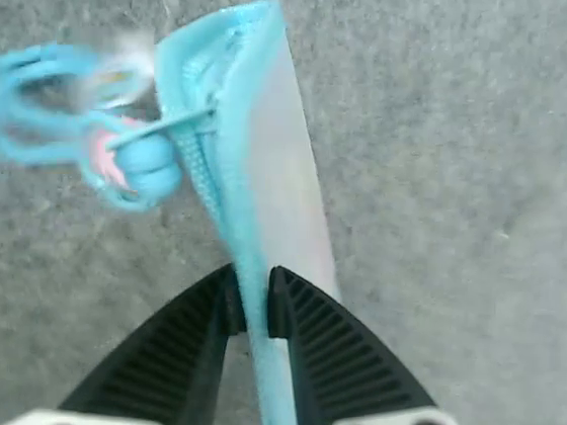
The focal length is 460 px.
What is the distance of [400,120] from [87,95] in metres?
0.174

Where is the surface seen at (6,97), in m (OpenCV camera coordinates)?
(-0.107, -0.044, 0.178)

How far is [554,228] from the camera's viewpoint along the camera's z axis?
0.376 m

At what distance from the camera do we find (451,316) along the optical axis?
1.104 ft

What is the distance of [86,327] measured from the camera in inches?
8.36

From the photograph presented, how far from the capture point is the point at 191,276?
232 mm

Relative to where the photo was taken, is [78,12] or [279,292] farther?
[78,12]

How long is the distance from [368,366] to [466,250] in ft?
0.858

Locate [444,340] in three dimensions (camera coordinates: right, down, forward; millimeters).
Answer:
(120, 95, 339)

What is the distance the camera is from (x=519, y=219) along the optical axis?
0.352 metres

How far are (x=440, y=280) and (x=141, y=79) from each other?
0.238 metres

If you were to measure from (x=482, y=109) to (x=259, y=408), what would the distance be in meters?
0.241

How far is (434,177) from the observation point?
0.300 metres

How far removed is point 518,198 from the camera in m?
0.346

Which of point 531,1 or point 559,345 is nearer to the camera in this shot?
point 531,1

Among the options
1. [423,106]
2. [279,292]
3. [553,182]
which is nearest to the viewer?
[279,292]

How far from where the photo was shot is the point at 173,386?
3.47 inches

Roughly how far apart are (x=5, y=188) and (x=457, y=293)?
290 mm

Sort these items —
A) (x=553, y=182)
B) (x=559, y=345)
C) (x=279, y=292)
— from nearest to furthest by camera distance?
1. (x=279, y=292)
2. (x=553, y=182)
3. (x=559, y=345)

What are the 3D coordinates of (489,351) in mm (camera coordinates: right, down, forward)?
(167, 113, 370)

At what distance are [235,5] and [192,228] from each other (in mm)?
107

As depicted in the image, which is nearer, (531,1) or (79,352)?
(79,352)

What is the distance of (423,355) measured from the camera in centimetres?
33.1
